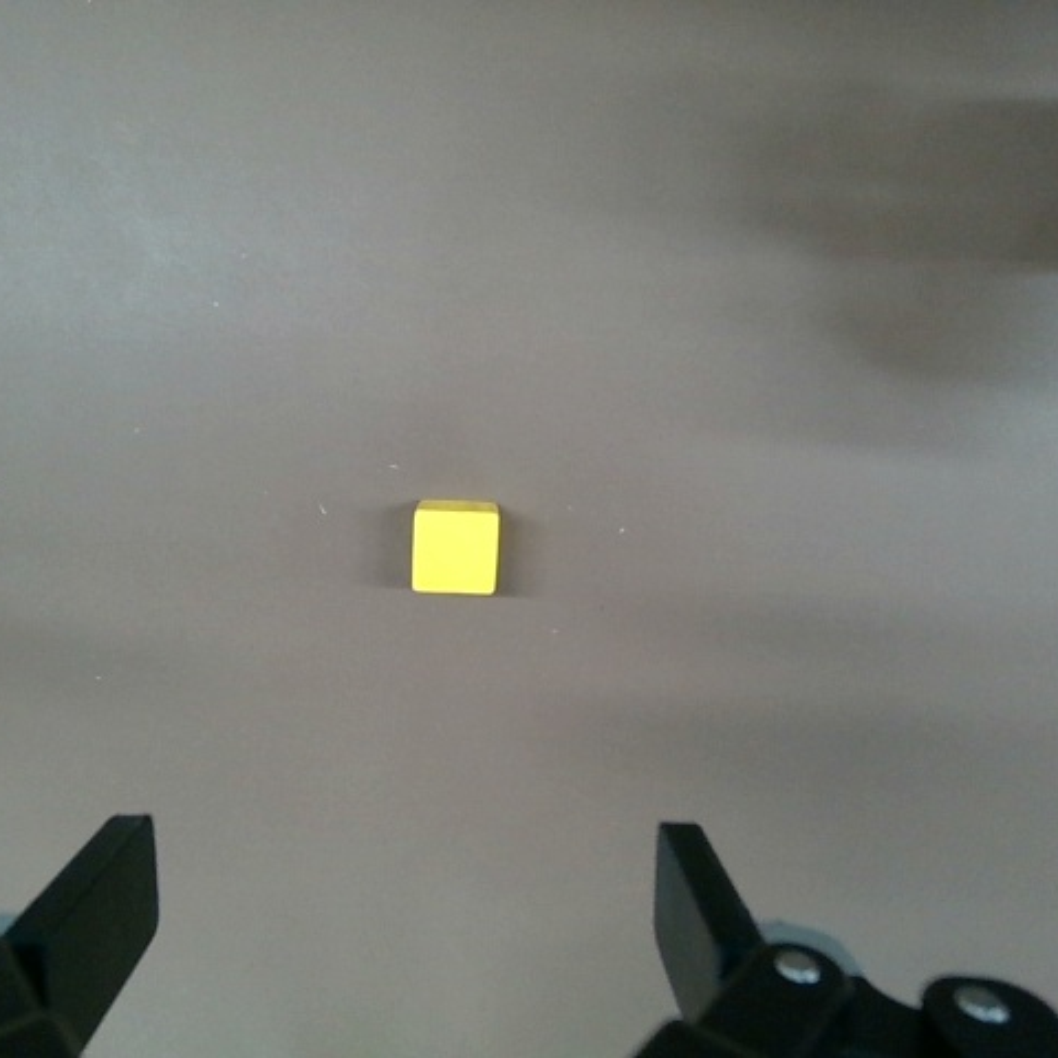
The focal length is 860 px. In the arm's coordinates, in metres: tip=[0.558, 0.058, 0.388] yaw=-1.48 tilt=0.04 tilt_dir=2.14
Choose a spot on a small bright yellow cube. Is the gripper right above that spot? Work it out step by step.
Small bright yellow cube: at (457, 530)
Where the gripper would land: (468, 556)
Gap right in the image ≈ -0.007 m
Gap up in the image ≈ 0.016 m
Image right, in the arm's axes = (cos(yaw), sin(yaw)) = (cos(-1.48), sin(-1.48)) = (0.091, -0.996)
Image up, in the arm's axes = (-sin(yaw), cos(yaw)) = (0.996, 0.091)
Move = gap right × image right + gap up × image up = -0.007 × (0.091, -0.996) + 0.016 × (0.996, 0.091) = (0.015, 0.008) m
Goal = tip + move = (0.558, 0.058) + (0.015, 0.008) = (0.573, 0.066) m
Length of the move = √(0.015² + 0.008²) = 0.017 m
Lined up (within 0.02 m)? 0.017 < 0.02, so yes
